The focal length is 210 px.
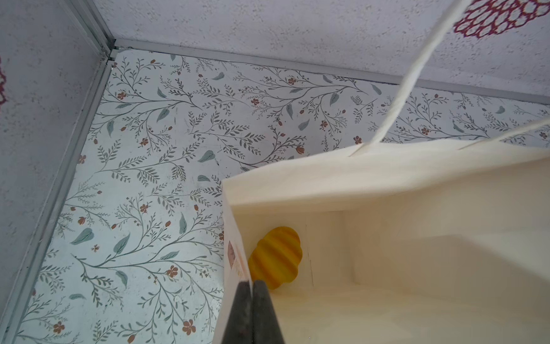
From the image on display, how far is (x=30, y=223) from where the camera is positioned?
0.32 meters

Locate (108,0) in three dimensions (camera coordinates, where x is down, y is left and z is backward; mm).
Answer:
(-309, 320, -374)

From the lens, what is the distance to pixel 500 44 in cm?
47.0

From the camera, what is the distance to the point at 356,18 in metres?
0.41

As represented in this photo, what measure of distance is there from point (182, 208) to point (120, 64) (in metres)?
0.32

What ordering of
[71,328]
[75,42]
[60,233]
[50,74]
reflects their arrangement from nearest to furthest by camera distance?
[71,328] < [60,233] < [50,74] < [75,42]

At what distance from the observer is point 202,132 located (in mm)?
387

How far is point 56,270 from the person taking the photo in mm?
283

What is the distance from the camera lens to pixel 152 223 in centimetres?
32.5

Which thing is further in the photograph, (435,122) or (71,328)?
(435,122)

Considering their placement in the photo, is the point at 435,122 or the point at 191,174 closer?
the point at 191,174

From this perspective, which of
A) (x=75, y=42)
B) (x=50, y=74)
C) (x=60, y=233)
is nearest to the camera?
(x=60, y=233)

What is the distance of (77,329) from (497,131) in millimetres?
821

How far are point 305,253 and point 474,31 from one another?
502 mm

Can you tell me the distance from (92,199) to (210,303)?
249mm

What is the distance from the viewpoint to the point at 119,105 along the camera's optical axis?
1.234ft

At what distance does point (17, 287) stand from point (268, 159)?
0.43 meters

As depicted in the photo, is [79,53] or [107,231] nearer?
[107,231]

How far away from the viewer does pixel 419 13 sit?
1.346ft

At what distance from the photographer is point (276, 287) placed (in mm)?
275

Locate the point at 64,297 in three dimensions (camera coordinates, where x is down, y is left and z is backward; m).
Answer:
(0.172, 0.307, -0.276)

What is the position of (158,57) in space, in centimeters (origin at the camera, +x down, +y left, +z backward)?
(-22.5, 24.6, -42.0)

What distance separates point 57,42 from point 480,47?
0.82 meters
